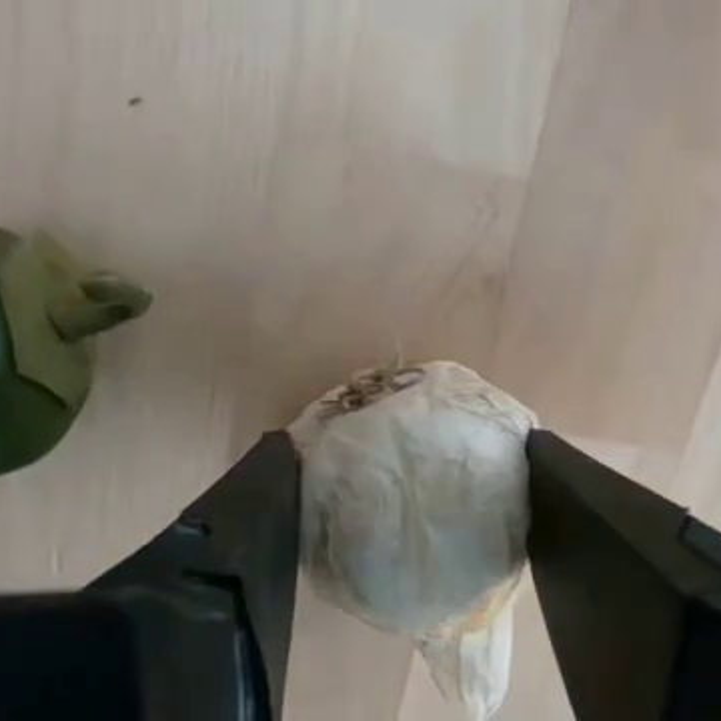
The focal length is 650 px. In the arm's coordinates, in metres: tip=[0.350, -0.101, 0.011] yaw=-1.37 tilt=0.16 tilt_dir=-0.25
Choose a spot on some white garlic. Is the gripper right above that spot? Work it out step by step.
White garlic: at (417, 487)
Where the gripper would land: (405, 472)
Offset right in the image ~ -0.001 m
Offset up in the image ~ 0.004 m
Image right, in the arm's axes = (cos(yaw), sin(yaw)) = (cos(-1.37), sin(-1.37)) = (0.199, -0.980)
Image up, in the arm's axes = (-sin(yaw), cos(yaw)) = (0.980, 0.199)
Move = offset right * image right + offset up * image up = -0.001 * (0.199, -0.980) + 0.004 * (0.980, 0.199) = (0.004, 0.002) m
New position = tip + move = (0.350, -0.101) + (0.004, 0.002) = (0.354, -0.099) m
Length of the move = sqrt(0.004**2 + 0.002**2) = 0.004 m
Lined up (within 0.02 m)? 0.004 < 0.02, so yes
